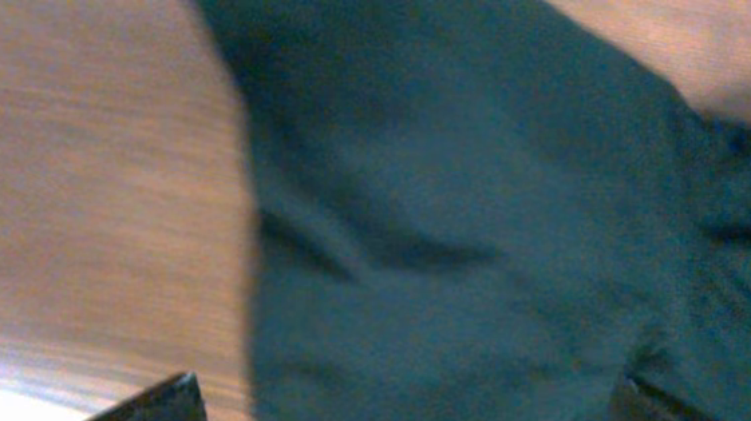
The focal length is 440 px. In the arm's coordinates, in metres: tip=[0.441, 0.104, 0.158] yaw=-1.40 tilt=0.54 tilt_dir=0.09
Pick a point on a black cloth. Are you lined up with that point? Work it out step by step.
Black cloth: at (538, 235)
Spot straight below the gripper: (393, 327)
Error right in the picture ≈ 0.090 m
Error up in the picture ≈ 0.057 m
Picture right, in the arm's axes = (cos(yaw), sin(yaw)) = (cos(-1.40), sin(-1.40)) = (0.170, -0.985)
Picture up, in the arm's axes = (-sin(yaw), cos(yaw)) = (0.985, 0.170)
Move = error right × picture right + error up × picture up = 0.090 × (0.170, -0.985) + 0.057 × (0.985, 0.170) = (0.071, -0.079) m
Target = tip + move = (0.441, 0.104) + (0.071, -0.079) = (0.512, 0.025) m
Distance to move = √(0.071² + (-0.079)²) = 0.106 m
Lined up (within 0.02 m)? 0.106 ≥ 0.02, so no
